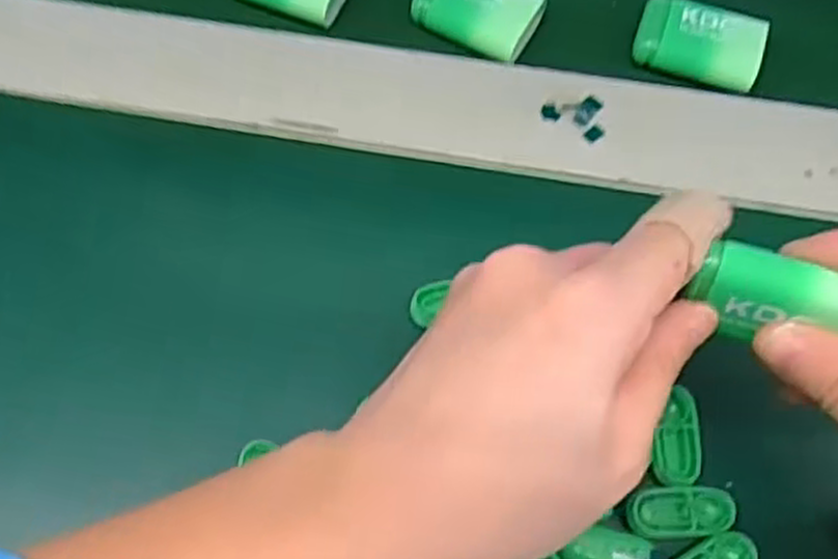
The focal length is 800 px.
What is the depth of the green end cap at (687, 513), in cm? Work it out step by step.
Edge pixels: (625, 514), (737, 512)
True size ≈ 3.7 cm
Apparent size = √((737 − 625)² + (514 − 512)²) = 112 px
Depth = focal length × true size / apparent size = 800 × 3.7 / 112 = 26.4 cm
